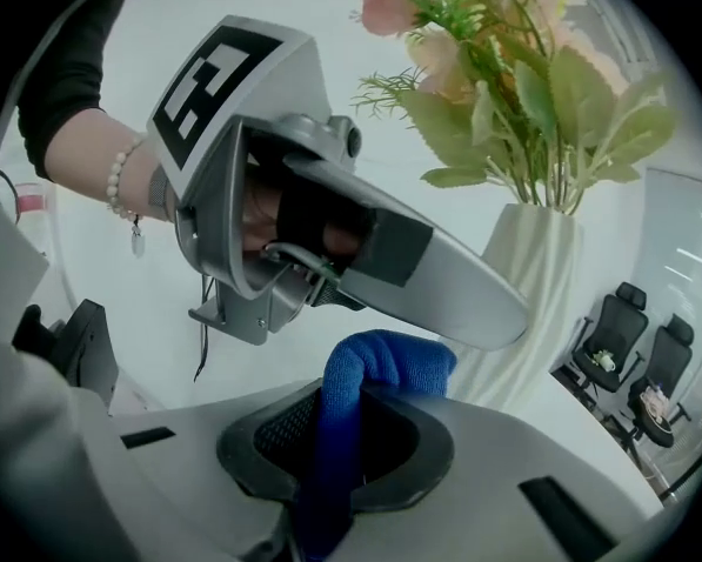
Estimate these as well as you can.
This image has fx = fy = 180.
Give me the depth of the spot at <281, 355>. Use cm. 32.3 centimetres.
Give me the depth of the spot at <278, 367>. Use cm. 32.5 centimetres.
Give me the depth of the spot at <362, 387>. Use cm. 6.1 centimetres.
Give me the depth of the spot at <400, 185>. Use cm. 34.6 centimetres.
